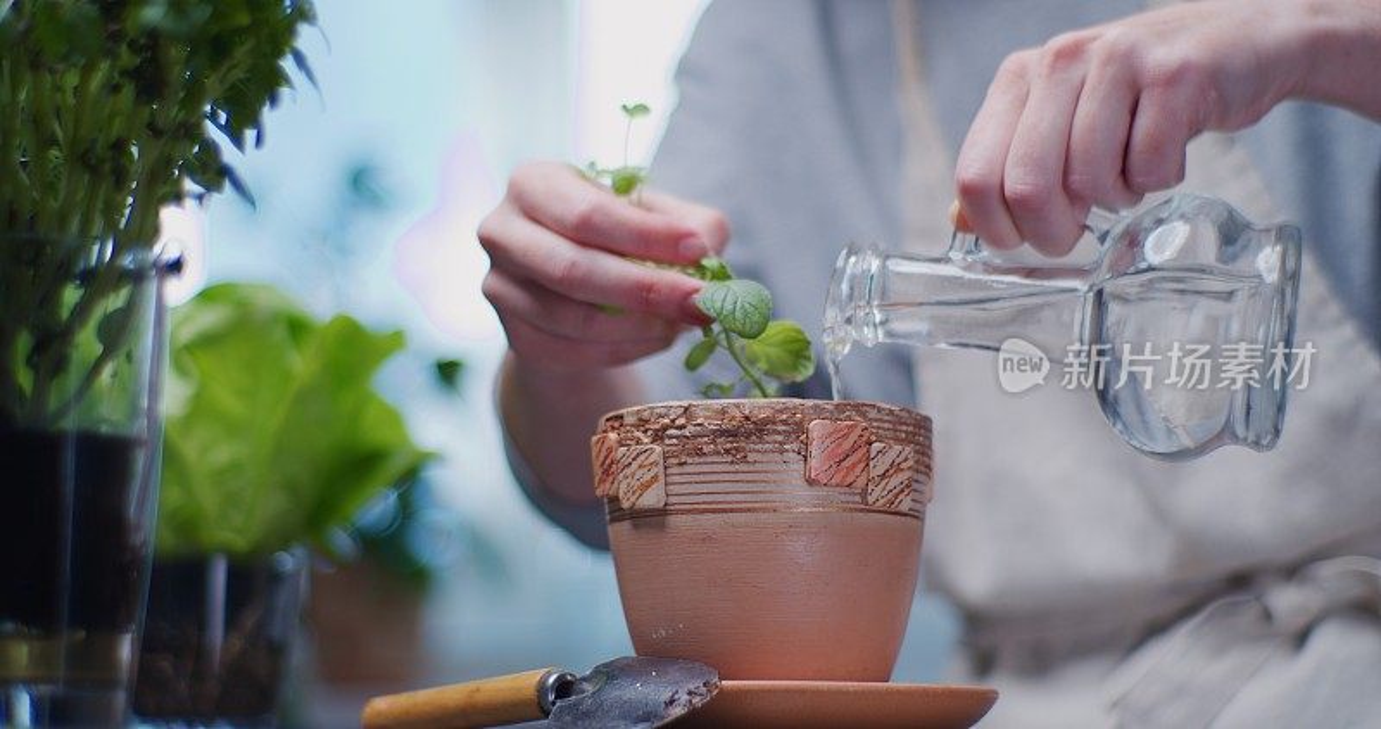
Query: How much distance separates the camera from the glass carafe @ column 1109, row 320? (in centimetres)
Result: It's roughly 93.9 centimetres from the lens.
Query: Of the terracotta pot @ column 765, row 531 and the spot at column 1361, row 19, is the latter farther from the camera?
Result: yes
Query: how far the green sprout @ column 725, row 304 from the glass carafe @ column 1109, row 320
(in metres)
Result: I get 0.167 metres.
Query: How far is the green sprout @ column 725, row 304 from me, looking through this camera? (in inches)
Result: Somewhere near 34.6 inches.
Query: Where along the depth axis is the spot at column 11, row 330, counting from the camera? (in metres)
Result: It's roughly 0.878 metres from the lens.
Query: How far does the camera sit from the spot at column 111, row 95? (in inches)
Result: It's roughly 34.9 inches from the lens.
